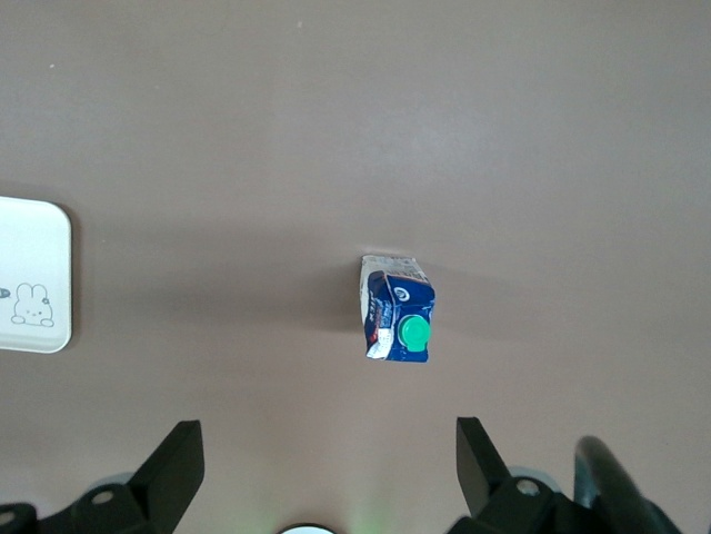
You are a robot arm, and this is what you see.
Subtracting the depth of the milk @ (397,312) from that of pixel (488,381) gives twenty-three centimetres.
The z-distance from the camera to pixel (613,339) is sixty-four centimetres.
From the lens, pixel (214,223) is about fifty-nine centimetres away.
The estimated depth of pixel (33,257) from the camera is fifty-nine centimetres.
Looking through the camera, pixel (143,134) is about fifty-seven centimetres away.
The depth at pixel (119,257) is sixty centimetres.
